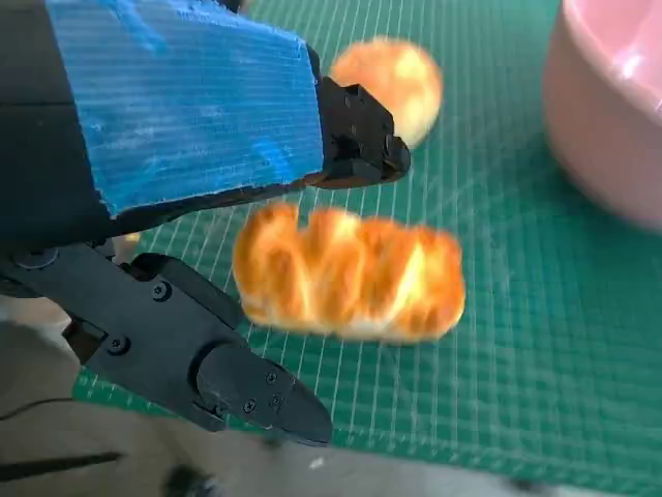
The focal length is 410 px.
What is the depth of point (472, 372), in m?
0.20
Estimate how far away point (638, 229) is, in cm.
25.2
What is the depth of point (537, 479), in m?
0.18
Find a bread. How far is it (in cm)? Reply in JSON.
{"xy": [350, 276], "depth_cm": 18.2}
